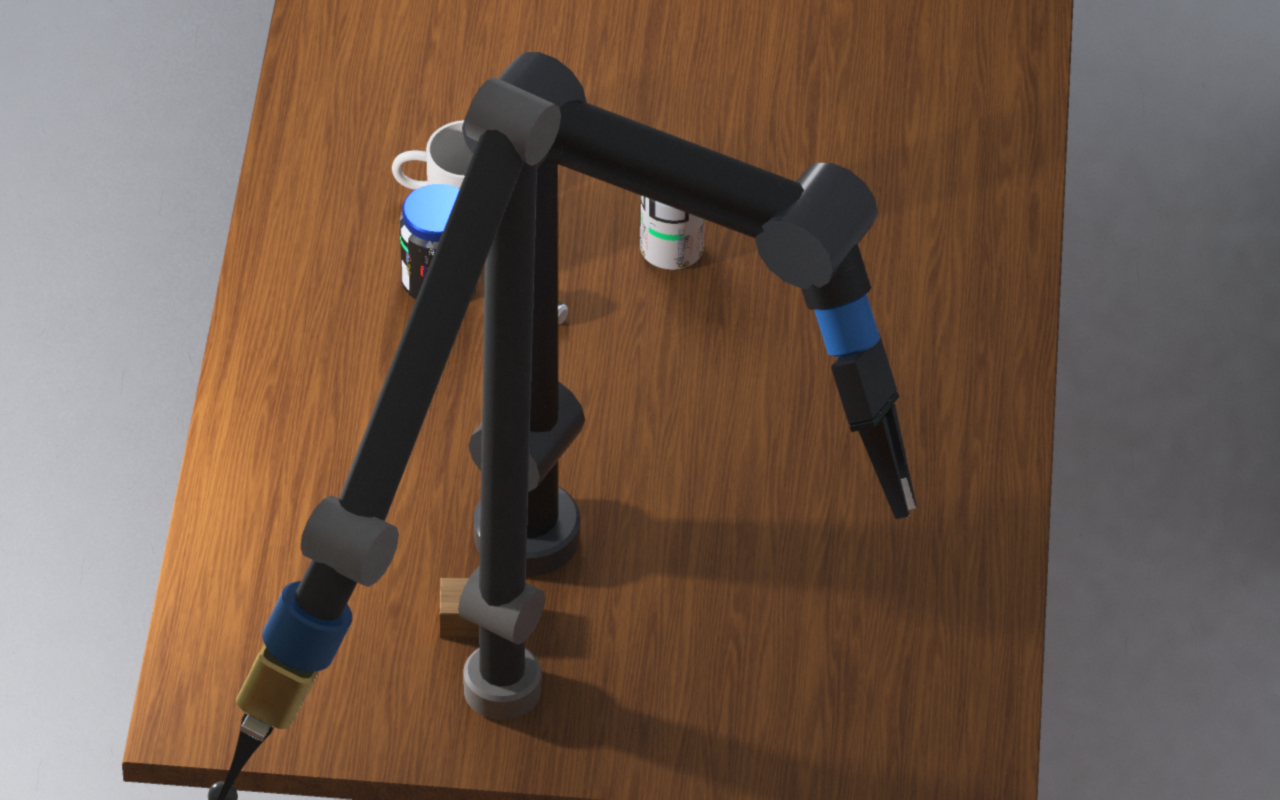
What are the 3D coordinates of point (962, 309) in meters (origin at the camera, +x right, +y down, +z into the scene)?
(0.332, -0.093, 5.252)

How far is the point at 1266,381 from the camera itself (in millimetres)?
6191

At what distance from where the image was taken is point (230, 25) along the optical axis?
6.588 m

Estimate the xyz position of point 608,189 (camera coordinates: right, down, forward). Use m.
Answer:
(-0.033, -0.221, 5.362)

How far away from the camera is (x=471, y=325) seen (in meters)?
5.226

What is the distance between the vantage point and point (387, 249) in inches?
208.56

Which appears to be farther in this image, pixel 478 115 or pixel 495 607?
pixel 495 607

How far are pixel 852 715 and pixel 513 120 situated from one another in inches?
32.78

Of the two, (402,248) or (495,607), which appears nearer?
(495,607)

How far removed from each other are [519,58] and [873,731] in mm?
754

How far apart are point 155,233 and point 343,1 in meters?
0.860

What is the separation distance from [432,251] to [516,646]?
1.744 feet

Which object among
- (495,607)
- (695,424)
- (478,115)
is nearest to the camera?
(478,115)

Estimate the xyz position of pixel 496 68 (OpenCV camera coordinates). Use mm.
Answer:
(-154, -356, 5484)

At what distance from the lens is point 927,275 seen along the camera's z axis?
5284mm

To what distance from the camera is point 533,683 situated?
191.44 inches

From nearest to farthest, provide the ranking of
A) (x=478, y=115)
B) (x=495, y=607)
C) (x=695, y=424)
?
(x=478, y=115), (x=495, y=607), (x=695, y=424)

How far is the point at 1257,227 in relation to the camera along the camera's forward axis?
6368 mm

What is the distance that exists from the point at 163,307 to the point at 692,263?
1.158m

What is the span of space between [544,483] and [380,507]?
68.2 cm

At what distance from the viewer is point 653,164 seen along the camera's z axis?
15.050 ft

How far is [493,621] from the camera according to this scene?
4.778 metres
